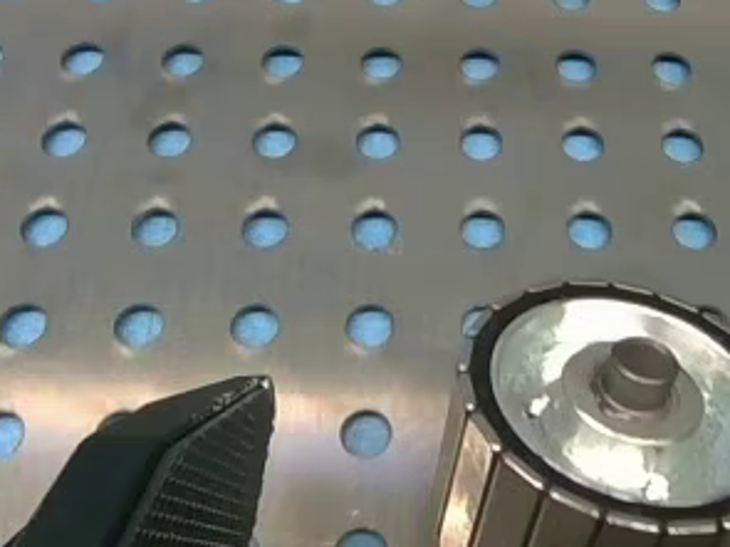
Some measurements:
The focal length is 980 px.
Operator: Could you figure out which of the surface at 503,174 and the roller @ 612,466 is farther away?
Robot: The surface at 503,174.
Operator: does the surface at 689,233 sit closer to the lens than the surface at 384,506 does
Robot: No.
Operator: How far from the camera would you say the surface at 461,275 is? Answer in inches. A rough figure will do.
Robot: 6 in.
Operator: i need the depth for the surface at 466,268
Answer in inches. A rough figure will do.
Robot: 6 in.
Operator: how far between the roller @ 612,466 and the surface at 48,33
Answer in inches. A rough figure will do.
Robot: 5 in.
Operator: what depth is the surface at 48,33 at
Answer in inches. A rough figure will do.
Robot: 7 in.
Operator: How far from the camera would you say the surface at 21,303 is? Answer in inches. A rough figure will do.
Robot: 6 in.
